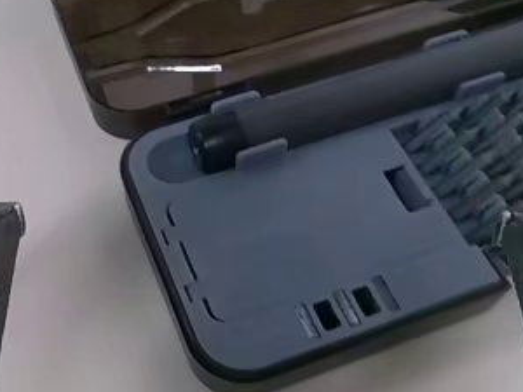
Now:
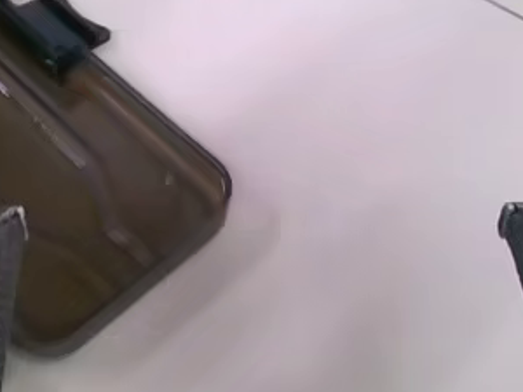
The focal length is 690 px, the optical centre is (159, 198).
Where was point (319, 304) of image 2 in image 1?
out of view
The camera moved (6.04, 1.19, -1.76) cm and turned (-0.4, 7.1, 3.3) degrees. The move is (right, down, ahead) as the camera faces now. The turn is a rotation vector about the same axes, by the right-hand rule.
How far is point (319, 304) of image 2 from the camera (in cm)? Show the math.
In image 1: out of view, so can't triangulate
Estimated depth ≈ 20.1 cm
